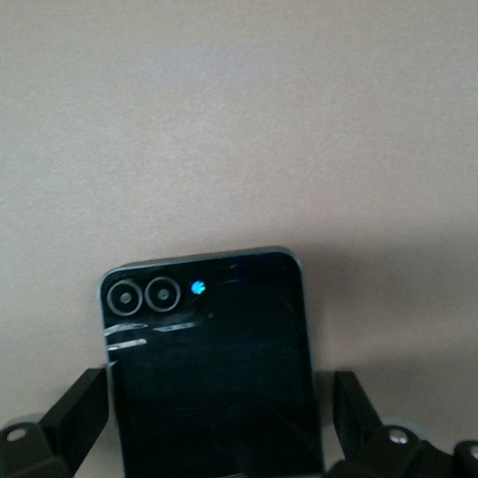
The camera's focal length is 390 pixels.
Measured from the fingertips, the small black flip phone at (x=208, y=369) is 3.5 cm away.
